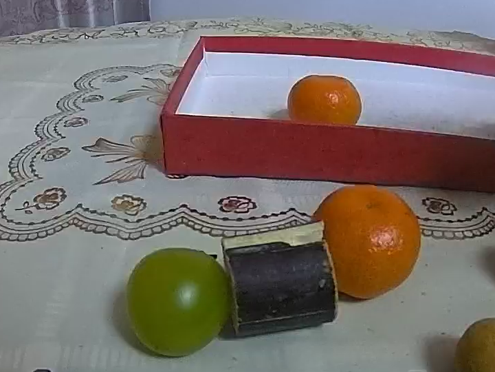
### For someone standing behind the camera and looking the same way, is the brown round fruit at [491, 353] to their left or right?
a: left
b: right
b

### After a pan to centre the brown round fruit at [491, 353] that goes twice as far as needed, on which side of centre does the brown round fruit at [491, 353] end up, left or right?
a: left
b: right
a

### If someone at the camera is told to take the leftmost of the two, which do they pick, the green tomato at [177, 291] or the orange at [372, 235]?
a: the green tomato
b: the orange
a

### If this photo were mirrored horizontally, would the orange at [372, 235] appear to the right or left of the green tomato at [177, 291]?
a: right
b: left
b

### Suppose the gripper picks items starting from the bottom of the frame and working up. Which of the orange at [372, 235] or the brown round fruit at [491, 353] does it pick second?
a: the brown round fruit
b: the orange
b

